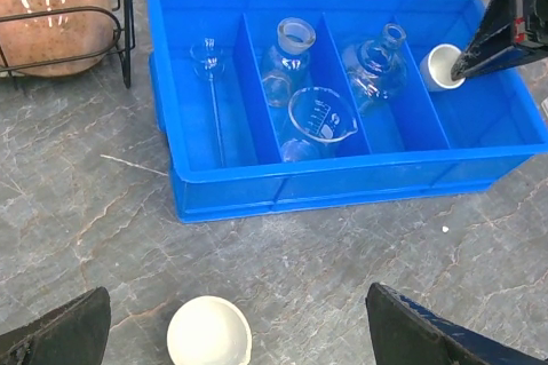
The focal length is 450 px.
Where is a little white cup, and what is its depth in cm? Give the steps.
Location: (436, 66)
Opposite edges: (438, 45), (445, 90)
Span in pixels = √((445 − 438)² + (90 − 45)²) = 46 px
True span ≈ 4.4 cm
Distance from the camera = focal length × true span ÷ span in pixels = 450 × 4.4 ÷ 46 = 43.0 cm
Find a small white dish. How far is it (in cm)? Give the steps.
Location: (209, 335)
Opposite edges: (167, 339), (251, 339)
Span in pixels = 251 − 167 = 84 px
True span ≈ 6.4 cm
Distance from the camera = focal length × true span ÷ span in pixels = 450 × 6.4 ÷ 84 = 34.3 cm
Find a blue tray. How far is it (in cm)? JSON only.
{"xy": [477, 133], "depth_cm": 47.3}
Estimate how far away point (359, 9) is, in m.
0.442
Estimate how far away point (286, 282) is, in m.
0.397
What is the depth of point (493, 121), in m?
0.453
